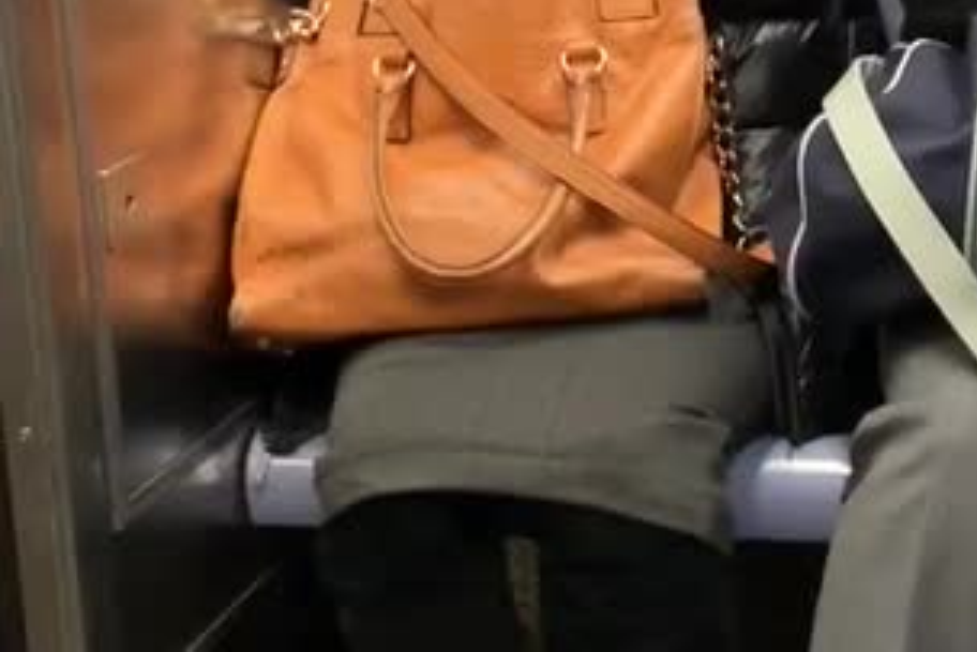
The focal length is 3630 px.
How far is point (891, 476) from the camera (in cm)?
229.5
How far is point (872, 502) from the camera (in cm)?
228.8
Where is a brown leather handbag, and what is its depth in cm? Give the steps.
Position in the image: (490, 155)
Edges: (239, 226), (708, 91)
Size in the image = √((708 − 239)² + (226 − 91)²) = 488 px
Actual size ≈ 35.0 cm
Distance from the camera = focal length × actual size ÷ size in the image = 3630 × 35.0 ÷ 488 = 260.3 cm
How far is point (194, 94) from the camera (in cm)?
255.8
